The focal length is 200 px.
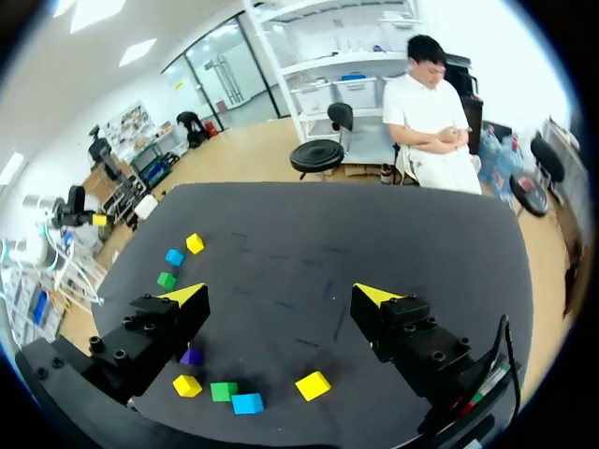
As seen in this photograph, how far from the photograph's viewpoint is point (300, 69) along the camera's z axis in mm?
1122

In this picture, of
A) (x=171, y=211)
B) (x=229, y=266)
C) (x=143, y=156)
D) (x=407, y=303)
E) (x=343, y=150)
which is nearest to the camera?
(x=407, y=303)

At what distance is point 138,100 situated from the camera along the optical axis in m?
3.029

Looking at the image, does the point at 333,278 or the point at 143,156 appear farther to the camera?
the point at 143,156

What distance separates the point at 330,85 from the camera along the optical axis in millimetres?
1130

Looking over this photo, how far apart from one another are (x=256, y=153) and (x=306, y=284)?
8.378 ft

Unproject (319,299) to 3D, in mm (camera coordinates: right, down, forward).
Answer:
(50, 125, 277)

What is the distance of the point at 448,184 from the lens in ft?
2.237

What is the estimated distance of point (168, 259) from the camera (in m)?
0.408

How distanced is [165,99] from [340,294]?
5.551 metres

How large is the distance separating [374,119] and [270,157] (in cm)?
134.3

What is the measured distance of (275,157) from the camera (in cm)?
235.1

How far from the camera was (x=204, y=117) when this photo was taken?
409.4cm

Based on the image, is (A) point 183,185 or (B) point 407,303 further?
(A) point 183,185

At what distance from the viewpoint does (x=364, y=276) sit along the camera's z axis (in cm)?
27.9

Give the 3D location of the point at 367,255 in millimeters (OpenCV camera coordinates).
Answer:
(133, 63, 301)

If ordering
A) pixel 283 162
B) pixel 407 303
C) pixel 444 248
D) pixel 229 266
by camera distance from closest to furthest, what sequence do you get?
pixel 407 303, pixel 444 248, pixel 229 266, pixel 283 162

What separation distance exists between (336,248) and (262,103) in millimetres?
3745

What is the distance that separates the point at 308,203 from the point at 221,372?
37.4 centimetres

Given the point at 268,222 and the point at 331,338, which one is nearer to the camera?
the point at 331,338

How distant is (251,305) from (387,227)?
0.897ft

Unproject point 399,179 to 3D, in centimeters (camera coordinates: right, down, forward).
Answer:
(78.7, -26.6, 120.2)

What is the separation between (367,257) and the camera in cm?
29.9
